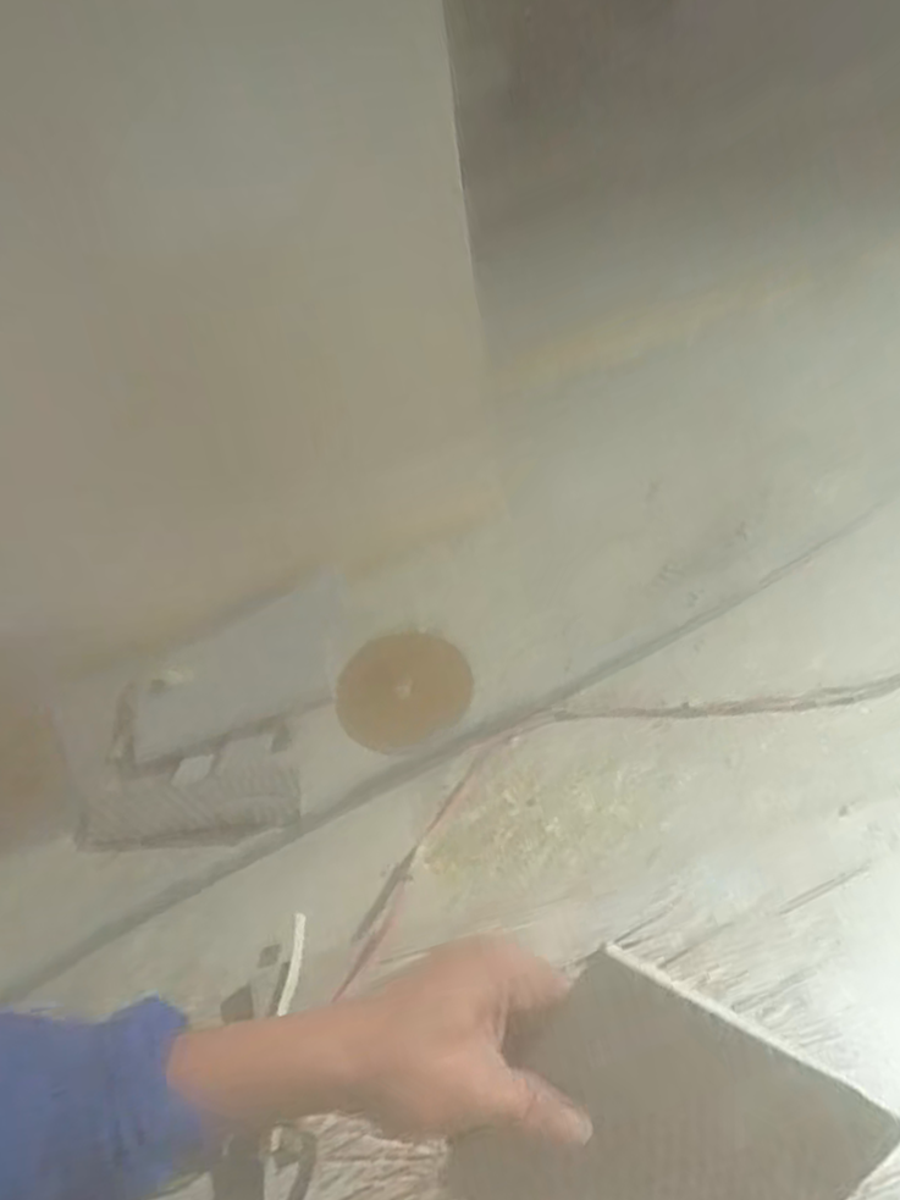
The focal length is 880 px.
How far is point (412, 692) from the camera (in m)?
0.662
